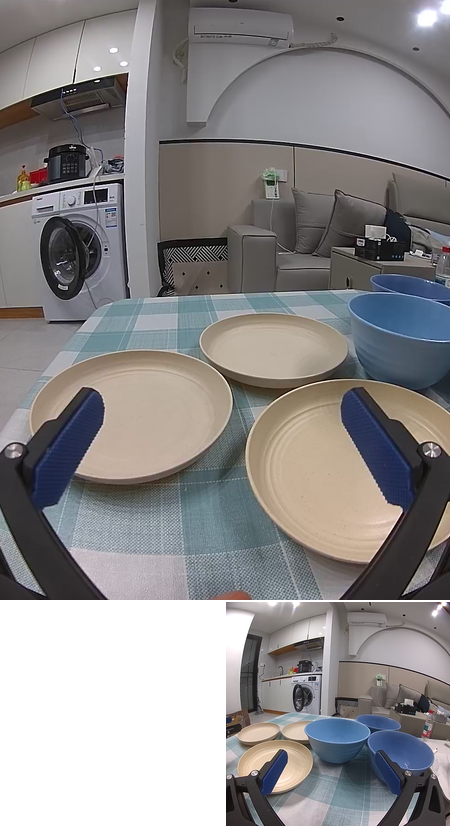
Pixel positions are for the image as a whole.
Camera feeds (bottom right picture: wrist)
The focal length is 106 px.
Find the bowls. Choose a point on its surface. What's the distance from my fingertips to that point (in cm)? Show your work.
Where the fingertips would meet: pixel (332, 750), depth ≈ 12.9 cm
Bowls: pixel (337, 738), depth ≈ 33.4 cm
Forward = object depth − fingertip depth = 33.4 − 12.9 = 20.5 cm
Right of the fingertips ≈ 2.0 cm
Down from the fingertips ≈ 1.8 cm
Distance = √(forward² + right² + down²) = √(20.5² + 2.0² + 1.8²) = 20.7 cm
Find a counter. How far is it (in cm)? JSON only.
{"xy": [335, 791], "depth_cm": 17.6}
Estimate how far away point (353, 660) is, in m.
1.91
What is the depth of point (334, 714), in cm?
214.8
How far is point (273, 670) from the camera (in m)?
2.50
